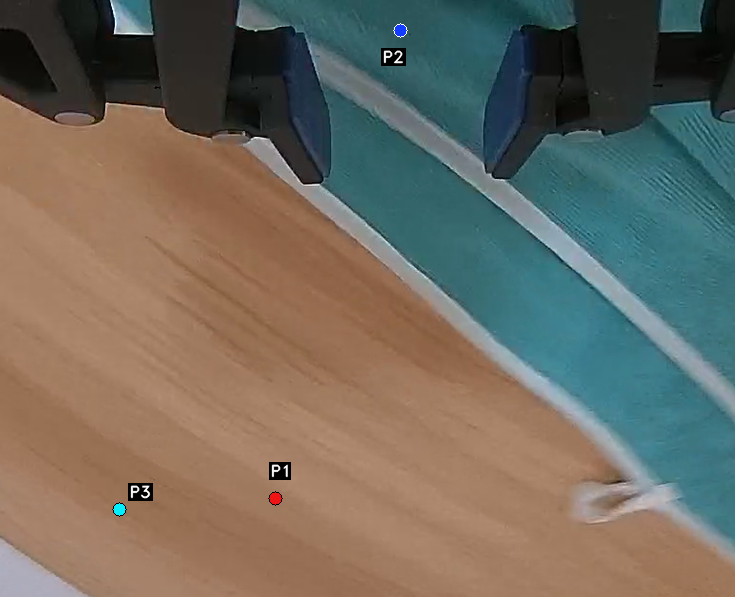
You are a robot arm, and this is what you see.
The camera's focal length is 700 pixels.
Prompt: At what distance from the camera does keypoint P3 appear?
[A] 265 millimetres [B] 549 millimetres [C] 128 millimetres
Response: [A]

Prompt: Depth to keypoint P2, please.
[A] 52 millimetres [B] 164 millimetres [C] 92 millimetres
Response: [B]

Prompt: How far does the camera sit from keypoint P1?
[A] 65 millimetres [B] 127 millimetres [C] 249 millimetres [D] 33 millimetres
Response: [C]

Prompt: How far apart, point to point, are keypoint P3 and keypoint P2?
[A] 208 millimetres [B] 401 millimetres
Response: [A]

